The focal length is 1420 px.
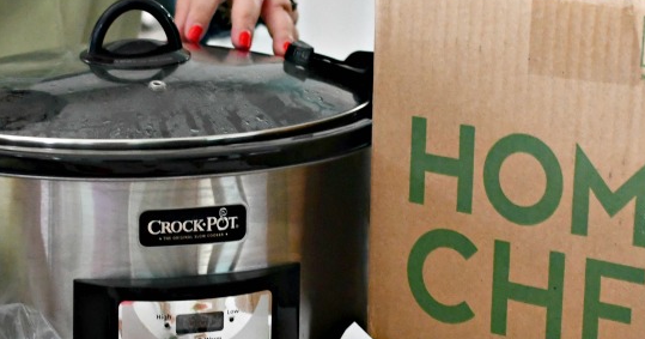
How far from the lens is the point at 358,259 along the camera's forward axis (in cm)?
92

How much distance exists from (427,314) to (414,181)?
0.08 meters

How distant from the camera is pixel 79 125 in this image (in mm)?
827

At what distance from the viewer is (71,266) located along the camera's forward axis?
2.70ft

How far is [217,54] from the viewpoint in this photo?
993 millimetres

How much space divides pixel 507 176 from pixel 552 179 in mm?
28

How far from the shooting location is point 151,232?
82 centimetres

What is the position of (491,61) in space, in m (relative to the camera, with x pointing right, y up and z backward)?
(0.10, 0.06, -0.82)

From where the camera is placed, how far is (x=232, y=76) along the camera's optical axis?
92 centimetres

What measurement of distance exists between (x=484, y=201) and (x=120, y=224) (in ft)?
0.70

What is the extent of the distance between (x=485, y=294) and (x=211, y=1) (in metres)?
0.44

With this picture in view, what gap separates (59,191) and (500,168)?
255 millimetres

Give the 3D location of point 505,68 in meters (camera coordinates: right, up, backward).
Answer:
(0.10, 0.06, -0.82)

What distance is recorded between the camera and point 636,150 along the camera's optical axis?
2.59 ft

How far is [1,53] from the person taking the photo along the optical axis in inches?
47.3

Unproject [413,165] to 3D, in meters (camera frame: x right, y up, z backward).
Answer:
(0.06, 0.00, -0.86)

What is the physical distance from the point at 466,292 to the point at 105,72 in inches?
10.6

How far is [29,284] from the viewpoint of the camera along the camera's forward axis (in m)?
0.83
